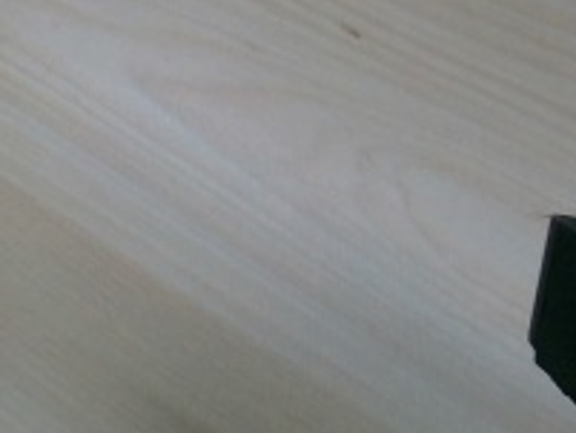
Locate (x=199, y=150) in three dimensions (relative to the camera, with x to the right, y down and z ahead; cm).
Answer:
(-2.8, -2.0, 19.0)

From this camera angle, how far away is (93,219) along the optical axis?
0.176 metres

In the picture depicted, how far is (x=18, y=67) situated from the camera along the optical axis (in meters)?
0.193

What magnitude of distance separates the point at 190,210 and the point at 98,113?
45 millimetres

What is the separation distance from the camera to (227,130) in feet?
0.638

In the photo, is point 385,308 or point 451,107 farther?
point 451,107

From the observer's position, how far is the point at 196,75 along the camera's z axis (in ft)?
0.660

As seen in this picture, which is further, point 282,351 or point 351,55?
point 351,55

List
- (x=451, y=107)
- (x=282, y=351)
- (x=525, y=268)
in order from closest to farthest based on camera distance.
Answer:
(x=282, y=351) < (x=525, y=268) < (x=451, y=107)

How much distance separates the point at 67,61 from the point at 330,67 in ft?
0.287

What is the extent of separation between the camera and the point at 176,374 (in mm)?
162

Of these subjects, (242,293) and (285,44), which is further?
(285,44)

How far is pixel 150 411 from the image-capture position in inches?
6.19

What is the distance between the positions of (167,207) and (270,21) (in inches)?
3.11

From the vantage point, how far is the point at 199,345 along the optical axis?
166 millimetres

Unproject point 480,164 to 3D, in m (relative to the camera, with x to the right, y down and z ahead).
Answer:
(0.058, -0.016, 0.202)

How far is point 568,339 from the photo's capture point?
93 millimetres

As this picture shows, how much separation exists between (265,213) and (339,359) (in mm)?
46

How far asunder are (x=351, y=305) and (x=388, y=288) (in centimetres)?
1.2

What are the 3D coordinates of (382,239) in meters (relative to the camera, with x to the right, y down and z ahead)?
(0.026, 0.006, 0.187)

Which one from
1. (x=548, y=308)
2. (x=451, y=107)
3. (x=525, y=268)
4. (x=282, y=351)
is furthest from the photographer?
(x=451, y=107)

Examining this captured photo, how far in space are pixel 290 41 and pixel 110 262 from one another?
9.7 cm

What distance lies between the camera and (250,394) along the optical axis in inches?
6.41
